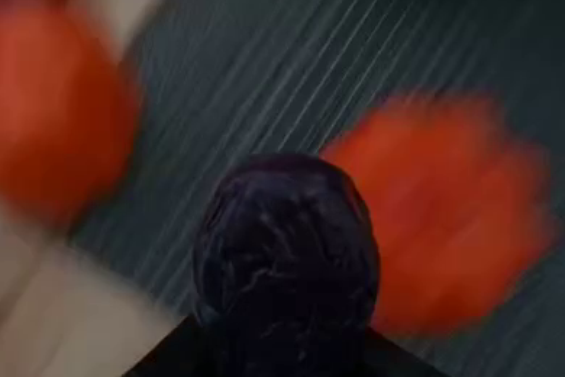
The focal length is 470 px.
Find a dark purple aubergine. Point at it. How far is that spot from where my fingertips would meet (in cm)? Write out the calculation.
Where the fingertips would meet: pixel (272, 338), depth ≈ 11.0 cm
Dark purple aubergine: pixel (286, 250), depth ≈ 7.3 cm
Ahead = object depth − fingertip depth = 7.3 − 11.0 = -3.7 cm
Right of the fingertips ≈ -0.1 cm
Down from the fingertips ≈ -2.0 cm
Total distance = √(ahead² + right² + down²) = √((-3.7)² + (-0.1)² + (-2.0)²) = 4.2 cm
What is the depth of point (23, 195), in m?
0.156
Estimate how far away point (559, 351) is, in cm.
18.7
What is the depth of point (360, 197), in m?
0.080
